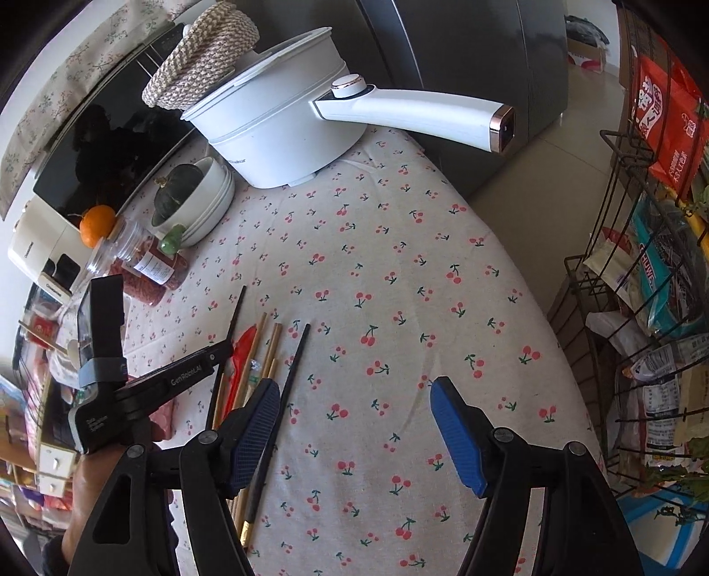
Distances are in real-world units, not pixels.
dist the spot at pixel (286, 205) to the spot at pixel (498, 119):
10.8 inches
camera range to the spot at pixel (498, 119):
5.3 inches
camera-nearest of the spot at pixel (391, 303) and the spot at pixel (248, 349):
The spot at pixel (391, 303)
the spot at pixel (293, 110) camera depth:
9.3 inches
